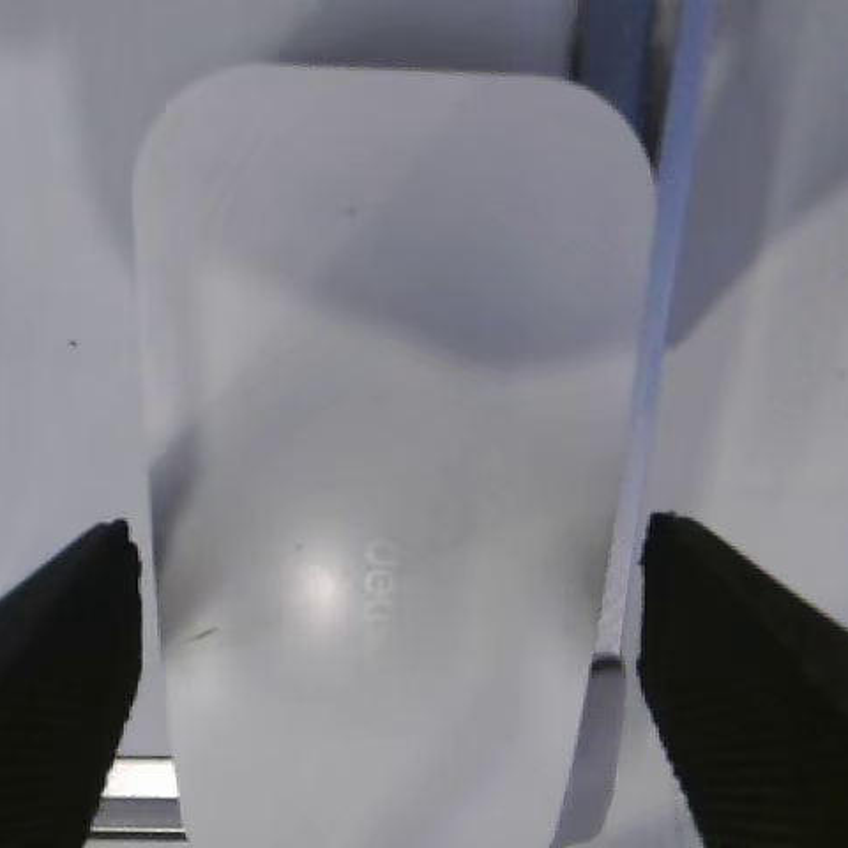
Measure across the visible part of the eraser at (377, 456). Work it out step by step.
Real span ≈ 6.0 cm
Endpoints: (152, 456), (622, 456)
Span in pixels = 622 − 152 = 470 px
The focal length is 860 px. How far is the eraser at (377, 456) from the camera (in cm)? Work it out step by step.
Depth = focal length × real span ÷ span in pixels = 860 × 6.0 ÷ 470 = 11.0 cm
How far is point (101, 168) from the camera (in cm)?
12.7
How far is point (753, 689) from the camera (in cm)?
8.8
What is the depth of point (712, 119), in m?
0.13
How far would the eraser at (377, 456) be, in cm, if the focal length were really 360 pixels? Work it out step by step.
Depth = focal length × real span ÷ span in pixels = 360 × 6.0 ÷ 470 = 4.6 cm
